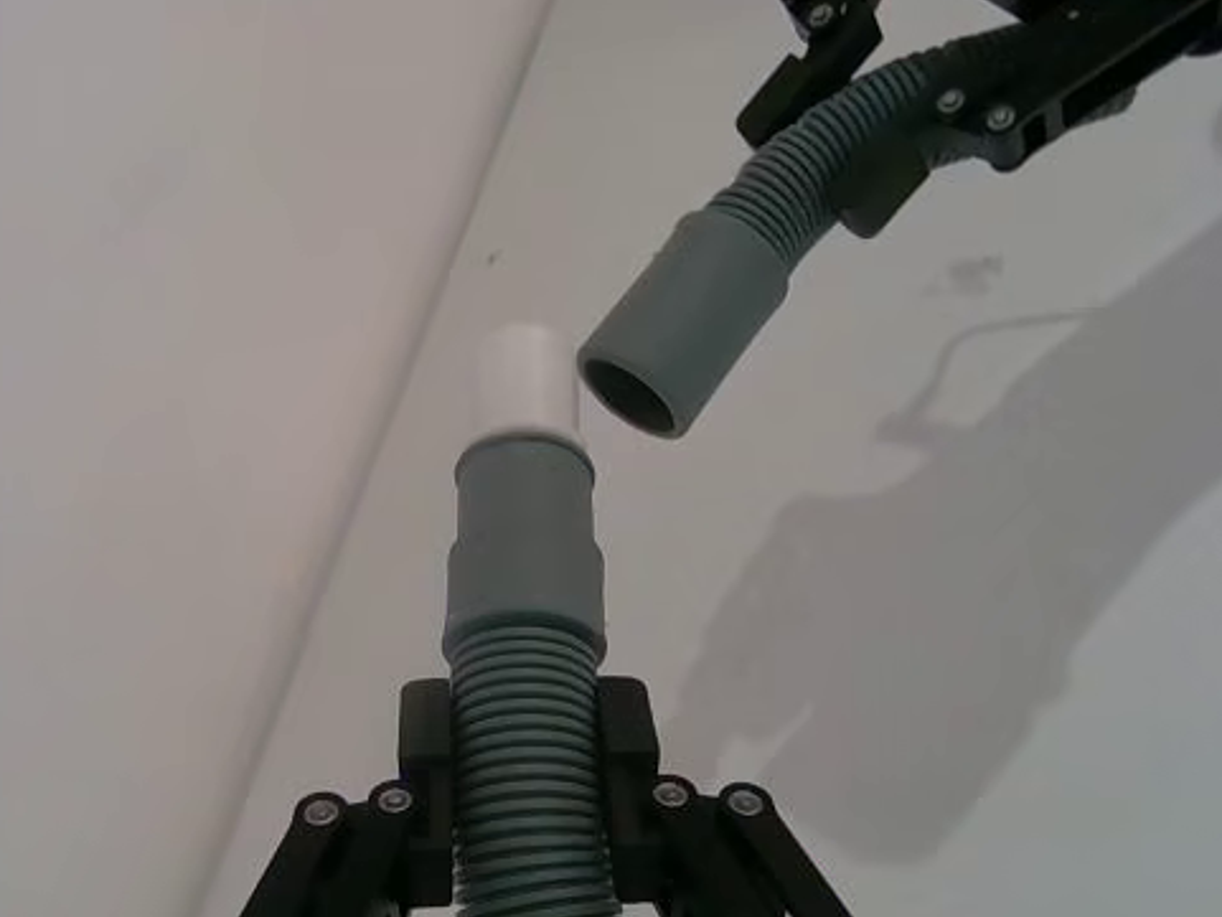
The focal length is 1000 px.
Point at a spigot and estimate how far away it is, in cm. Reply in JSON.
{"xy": [527, 387], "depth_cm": 16.6}
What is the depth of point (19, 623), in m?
0.356
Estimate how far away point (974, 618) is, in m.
0.272
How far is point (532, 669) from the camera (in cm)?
14.4
